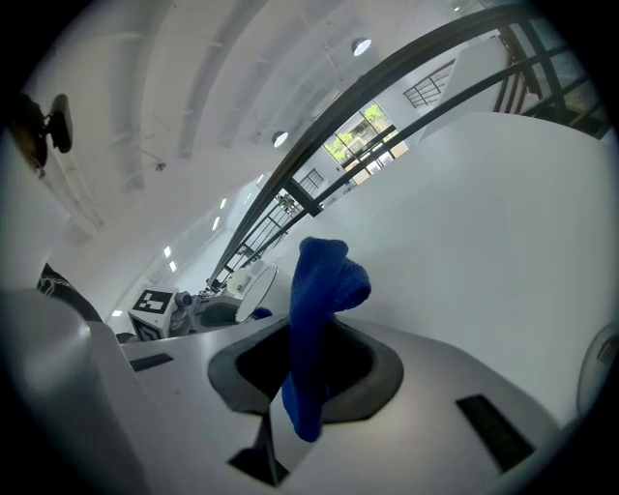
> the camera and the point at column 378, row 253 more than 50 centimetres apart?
no
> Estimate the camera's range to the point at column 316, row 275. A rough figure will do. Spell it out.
nine centimetres
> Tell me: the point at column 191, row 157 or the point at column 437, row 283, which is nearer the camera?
the point at column 437, row 283
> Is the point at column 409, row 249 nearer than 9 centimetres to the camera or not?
no
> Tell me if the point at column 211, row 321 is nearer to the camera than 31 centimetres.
yes
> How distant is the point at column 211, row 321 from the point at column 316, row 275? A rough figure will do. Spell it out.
twenty-three centimetres
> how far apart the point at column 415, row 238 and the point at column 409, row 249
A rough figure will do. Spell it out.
two centimetres
